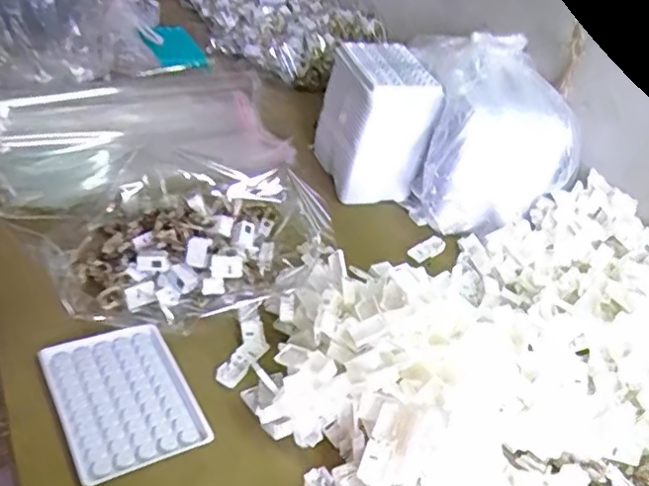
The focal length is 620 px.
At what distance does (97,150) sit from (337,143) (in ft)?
0.96

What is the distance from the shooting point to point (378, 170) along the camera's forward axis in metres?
0.76

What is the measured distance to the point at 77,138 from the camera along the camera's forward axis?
726mm

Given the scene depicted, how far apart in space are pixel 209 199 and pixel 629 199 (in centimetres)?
46.7

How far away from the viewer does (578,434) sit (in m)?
0.49

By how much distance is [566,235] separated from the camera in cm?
70.5

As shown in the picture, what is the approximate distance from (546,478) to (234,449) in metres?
0.23

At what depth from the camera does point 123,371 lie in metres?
0.49

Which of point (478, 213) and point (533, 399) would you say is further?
point (478, 213)

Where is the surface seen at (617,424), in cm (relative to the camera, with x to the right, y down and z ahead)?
(24.9, 15.4, 52.8)

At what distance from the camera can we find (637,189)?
697 mm

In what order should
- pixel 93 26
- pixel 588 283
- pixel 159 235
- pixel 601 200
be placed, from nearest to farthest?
pixel 159 235, pixel 588 283, pixel 601 200, pixel 93 26

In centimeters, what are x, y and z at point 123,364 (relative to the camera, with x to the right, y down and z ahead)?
(-16.1, 9.8, 49.6)

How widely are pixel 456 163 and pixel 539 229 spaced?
133 millimetres

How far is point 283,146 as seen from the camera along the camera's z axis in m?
0.80

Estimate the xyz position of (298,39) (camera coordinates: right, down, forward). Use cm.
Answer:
(-4.1, -31.7, 96.4)

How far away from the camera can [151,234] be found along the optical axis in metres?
0.57

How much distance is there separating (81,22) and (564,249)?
0.70m

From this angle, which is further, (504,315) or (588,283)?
(588,283)

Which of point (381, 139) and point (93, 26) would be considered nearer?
point (381, 139)

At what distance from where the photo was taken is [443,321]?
0.49m

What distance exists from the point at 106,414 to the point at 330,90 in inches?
19.35

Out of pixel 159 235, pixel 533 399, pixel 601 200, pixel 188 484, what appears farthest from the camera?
pixel 601 200
